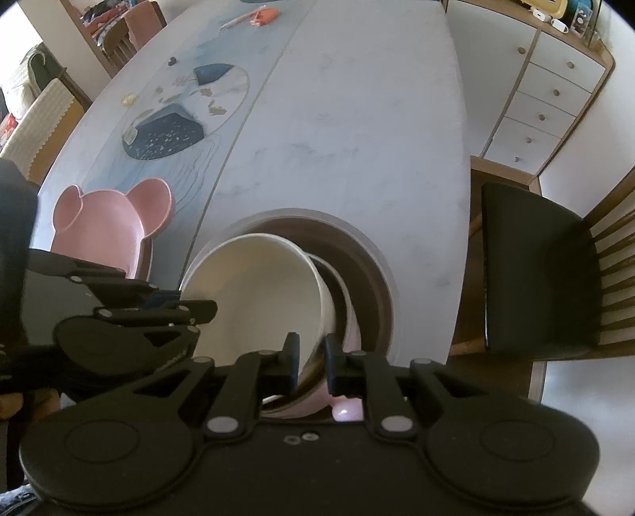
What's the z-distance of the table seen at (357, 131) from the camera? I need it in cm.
About 35.0 cm.
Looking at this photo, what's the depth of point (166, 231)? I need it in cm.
Close to 33.5 cm.
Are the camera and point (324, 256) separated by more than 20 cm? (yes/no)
yes
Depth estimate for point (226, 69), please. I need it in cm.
Looks like 43.7 cm.
